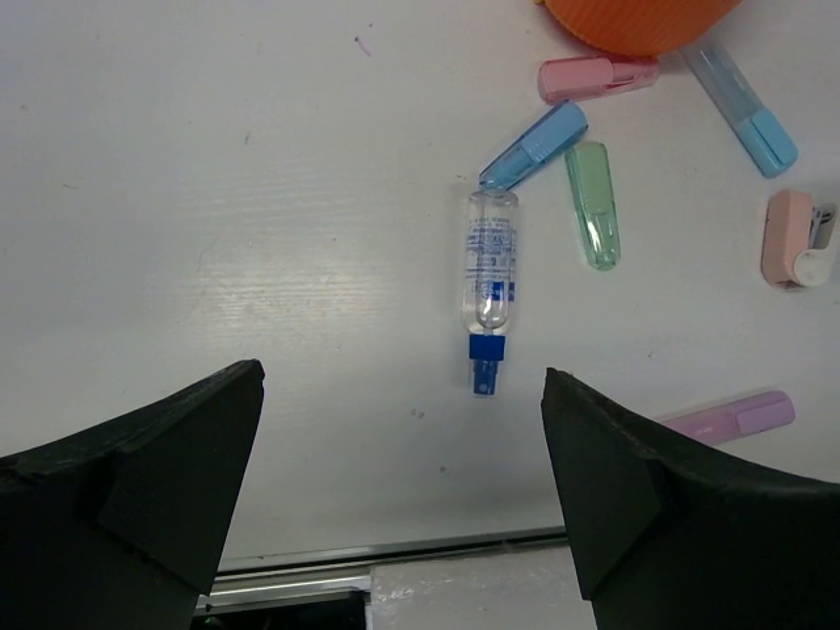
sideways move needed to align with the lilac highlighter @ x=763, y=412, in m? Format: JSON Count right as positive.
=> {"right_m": 0.239}
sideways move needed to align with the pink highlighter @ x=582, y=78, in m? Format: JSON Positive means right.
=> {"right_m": 0.112}
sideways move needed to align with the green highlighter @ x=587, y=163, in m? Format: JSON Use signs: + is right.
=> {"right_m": 0.115}
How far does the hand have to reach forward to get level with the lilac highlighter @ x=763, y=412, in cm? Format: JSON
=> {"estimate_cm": 9.2}
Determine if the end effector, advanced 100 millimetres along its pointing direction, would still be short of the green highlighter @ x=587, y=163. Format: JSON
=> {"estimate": true}
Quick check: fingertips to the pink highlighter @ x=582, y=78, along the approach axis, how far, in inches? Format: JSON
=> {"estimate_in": 10.3}
